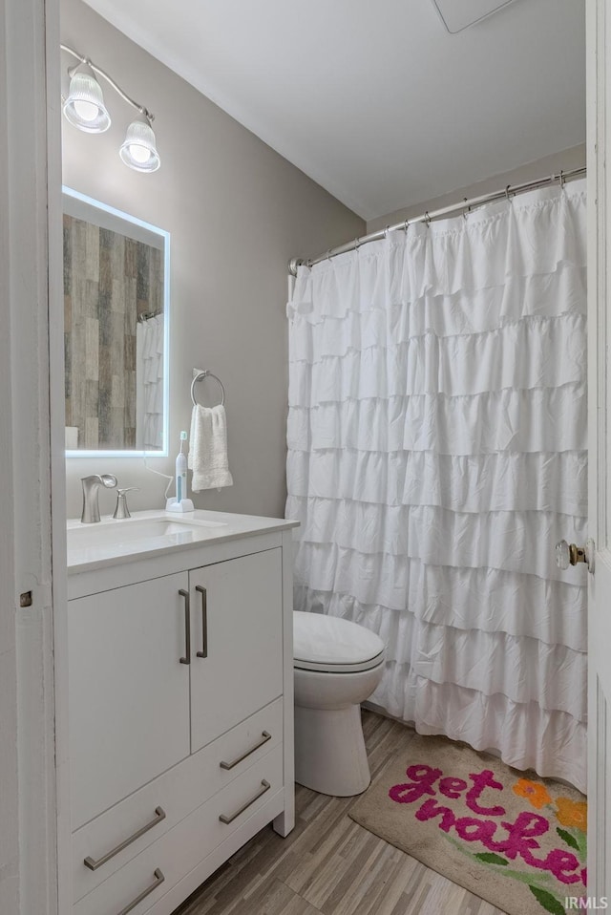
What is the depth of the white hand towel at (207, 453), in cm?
182.7
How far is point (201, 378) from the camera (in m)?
1.88
